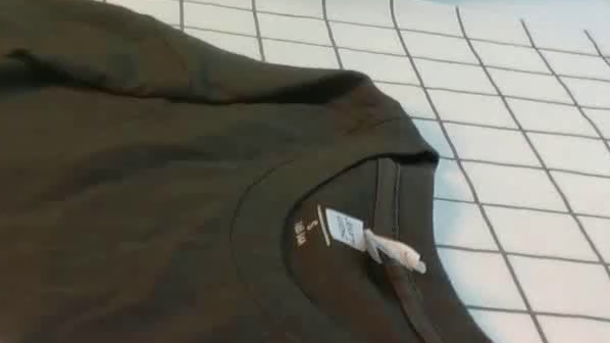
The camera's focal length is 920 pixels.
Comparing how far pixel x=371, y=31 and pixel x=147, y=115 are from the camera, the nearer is pixel x=147, y=115.
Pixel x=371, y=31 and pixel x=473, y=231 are 8.0 inches apart.
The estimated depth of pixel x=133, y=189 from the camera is 16.2 inches.
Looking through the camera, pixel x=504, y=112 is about 21.2 inches away.
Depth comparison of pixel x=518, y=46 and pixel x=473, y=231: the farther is pixel x=518, y=46.
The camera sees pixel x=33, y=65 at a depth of 18.5 inches.
